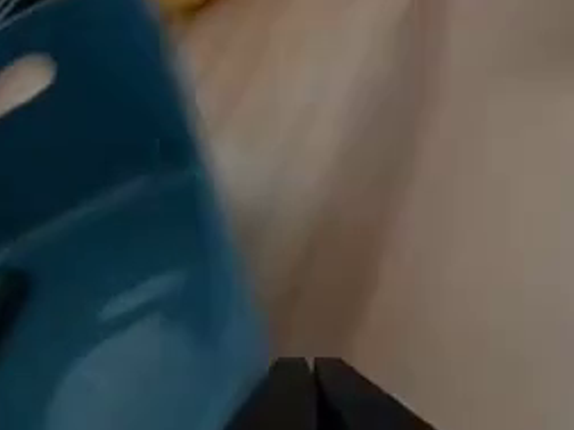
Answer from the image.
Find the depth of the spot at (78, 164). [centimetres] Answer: Approx. 28.7cm
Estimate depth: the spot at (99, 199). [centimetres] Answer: Approx. 29.4cm
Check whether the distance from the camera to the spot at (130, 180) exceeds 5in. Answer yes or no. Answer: Yes
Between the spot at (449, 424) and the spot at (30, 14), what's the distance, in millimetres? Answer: Approx. 188mm
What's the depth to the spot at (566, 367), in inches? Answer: Approx. 7.1in
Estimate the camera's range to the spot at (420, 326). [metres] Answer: Approx. 0.204m
